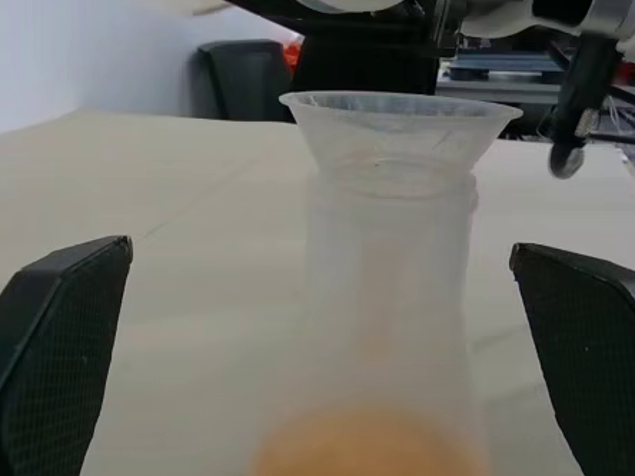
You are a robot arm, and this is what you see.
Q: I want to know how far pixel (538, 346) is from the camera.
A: 0.095 meters.
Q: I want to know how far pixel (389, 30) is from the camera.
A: 0.181 meters.
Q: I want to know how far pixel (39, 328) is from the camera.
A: 0.063 meters.
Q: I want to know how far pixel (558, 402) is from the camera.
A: 0.089 meters.
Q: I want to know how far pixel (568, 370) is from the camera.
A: 0.086 meters.
